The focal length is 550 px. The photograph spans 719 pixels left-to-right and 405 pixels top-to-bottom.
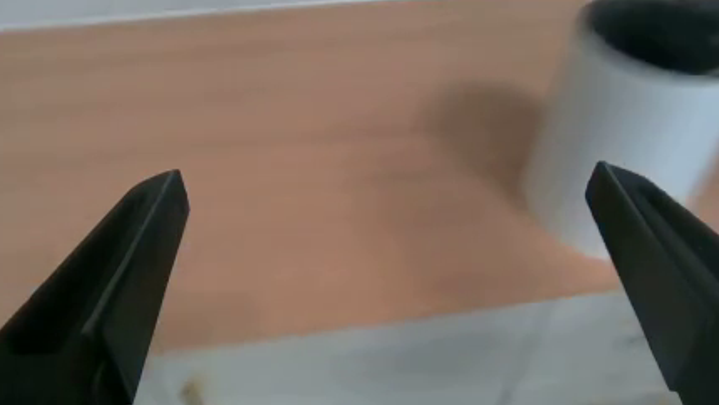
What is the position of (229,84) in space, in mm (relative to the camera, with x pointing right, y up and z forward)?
(-179, 162, 737)

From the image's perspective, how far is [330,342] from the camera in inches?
19.94

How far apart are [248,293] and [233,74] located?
37.3cm

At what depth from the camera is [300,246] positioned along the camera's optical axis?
21.42 inches

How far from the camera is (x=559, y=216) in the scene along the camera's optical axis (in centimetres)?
53.8

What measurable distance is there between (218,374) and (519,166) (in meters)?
0.410

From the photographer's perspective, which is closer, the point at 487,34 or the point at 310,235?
the point at 310,235

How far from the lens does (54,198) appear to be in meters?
0.575

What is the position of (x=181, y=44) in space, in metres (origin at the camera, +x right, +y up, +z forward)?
(-0.269, 0.238, 0.805)

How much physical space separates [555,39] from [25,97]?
782 mm

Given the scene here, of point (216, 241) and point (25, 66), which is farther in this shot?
point (25, 66)

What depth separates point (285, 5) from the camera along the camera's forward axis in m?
0.905

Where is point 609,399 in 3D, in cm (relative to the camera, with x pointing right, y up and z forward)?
(40.9, -32.2, 87.7)

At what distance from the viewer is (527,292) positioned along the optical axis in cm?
52.1

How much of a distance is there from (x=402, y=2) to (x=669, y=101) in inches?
23.96

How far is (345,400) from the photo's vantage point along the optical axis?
2.128 ft

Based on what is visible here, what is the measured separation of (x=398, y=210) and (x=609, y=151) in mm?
218

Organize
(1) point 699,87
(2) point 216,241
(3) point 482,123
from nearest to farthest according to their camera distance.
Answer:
(1) point 699,87, (2) point 216,241, (3) point 482,123

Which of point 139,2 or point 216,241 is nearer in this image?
point 216,241

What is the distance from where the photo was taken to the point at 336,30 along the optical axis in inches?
33.71

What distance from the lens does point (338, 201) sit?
0.590 m

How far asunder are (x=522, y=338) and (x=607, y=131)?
26.9 centimetres

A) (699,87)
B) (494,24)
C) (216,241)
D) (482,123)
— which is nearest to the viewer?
(699,87)
